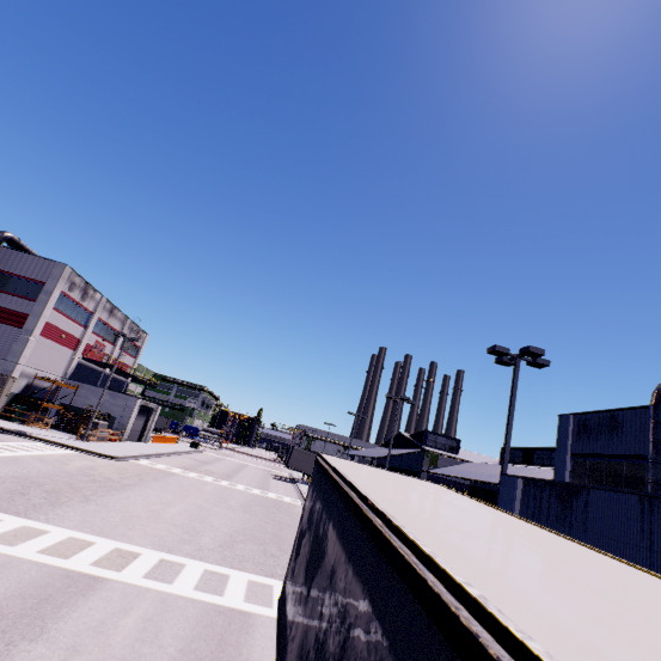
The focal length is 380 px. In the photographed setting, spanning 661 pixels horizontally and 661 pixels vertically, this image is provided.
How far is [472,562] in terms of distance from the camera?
201 cm

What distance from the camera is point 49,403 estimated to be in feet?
124

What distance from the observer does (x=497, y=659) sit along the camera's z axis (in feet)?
3.87

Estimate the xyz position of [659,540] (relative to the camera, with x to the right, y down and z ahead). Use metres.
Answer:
(7.11, 4.58, 8.05)

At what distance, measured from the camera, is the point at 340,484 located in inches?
176

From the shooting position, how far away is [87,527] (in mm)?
12655

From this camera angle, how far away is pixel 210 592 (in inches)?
400

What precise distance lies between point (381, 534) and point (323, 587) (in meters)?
1.84

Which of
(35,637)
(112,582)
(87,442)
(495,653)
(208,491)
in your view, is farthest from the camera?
(87,442)

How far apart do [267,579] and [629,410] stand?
741 inches

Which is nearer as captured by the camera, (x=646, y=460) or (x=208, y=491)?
(x=646, y=460)

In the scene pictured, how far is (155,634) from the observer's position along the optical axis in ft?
24.7

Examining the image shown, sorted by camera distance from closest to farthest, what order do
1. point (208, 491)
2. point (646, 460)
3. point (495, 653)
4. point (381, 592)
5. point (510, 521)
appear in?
point (495, 653), point (381, 592), point (510, 521), point (646, 460), point (208, 491)

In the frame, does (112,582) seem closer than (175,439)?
Yes

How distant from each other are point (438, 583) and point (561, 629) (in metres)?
0.52

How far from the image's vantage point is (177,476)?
29.2 m

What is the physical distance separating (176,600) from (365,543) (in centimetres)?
902

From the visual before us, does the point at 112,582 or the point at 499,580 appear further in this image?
the point at 112,582

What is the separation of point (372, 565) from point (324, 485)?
10.4ft

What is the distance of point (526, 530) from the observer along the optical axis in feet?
13.6

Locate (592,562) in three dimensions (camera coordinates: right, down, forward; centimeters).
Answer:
(220, 196, 312)

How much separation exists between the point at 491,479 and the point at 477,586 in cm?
3474

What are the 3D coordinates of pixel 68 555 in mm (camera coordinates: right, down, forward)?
(-7114, 6146, 10138)
